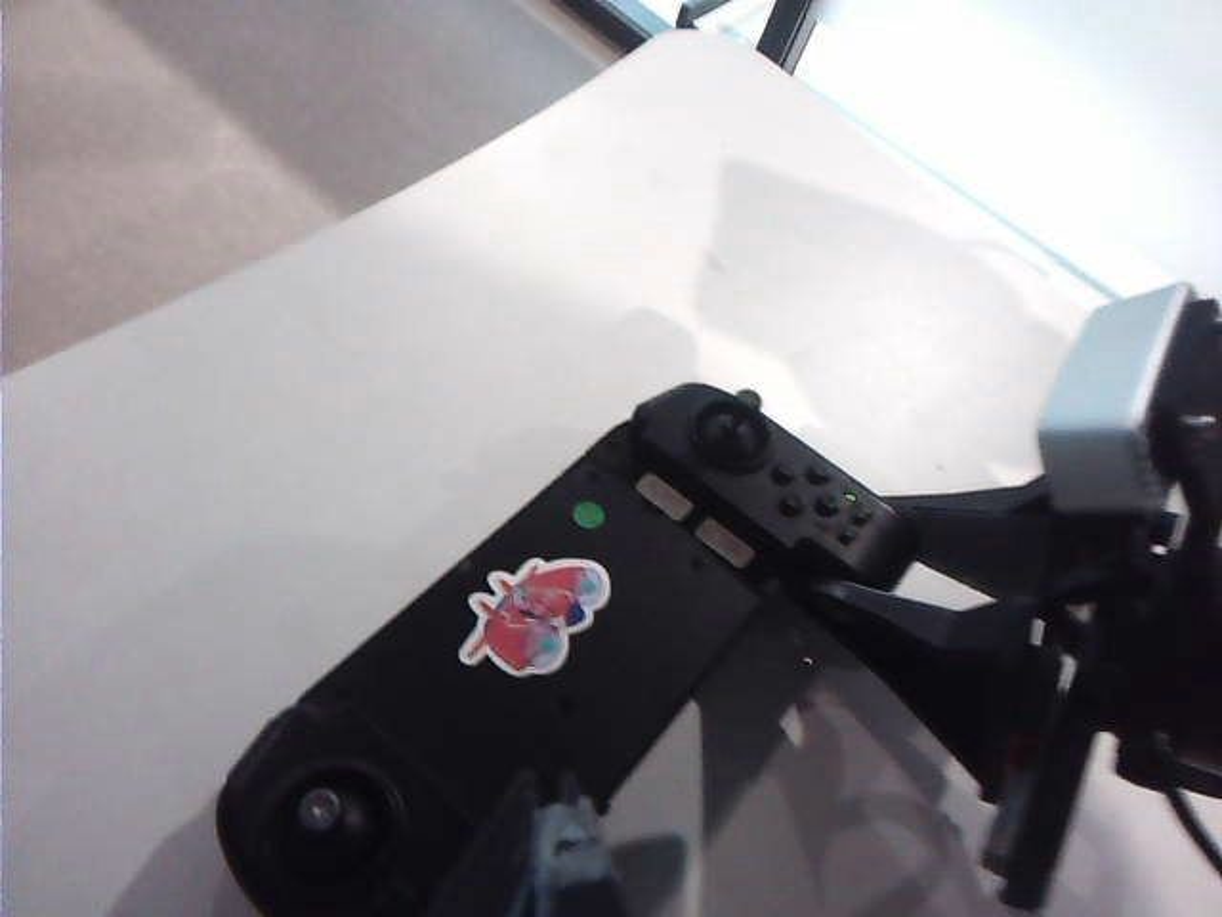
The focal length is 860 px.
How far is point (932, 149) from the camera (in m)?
1.399
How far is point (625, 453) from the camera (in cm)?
30.7
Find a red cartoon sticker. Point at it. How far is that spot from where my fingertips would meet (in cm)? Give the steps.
Where the fingertips would meet: at (542, 808), depth ≈ 9.5 cm
Red cartoon sticker: at (535, 616), depth ≈ 26.5 cm
Ahead = object depth - fingertip depth = 26.5 - 9.5 = 17.0 cm
Right of the fingertips ≈ -1.9 cm
Down from the fingertips ≈ 1.0 cm
Straight-line distance = √(ahead² + right² + down²) = √(17.0² + (-1.9)² + 1.0²) = 17.1 cm
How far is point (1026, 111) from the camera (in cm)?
127.4
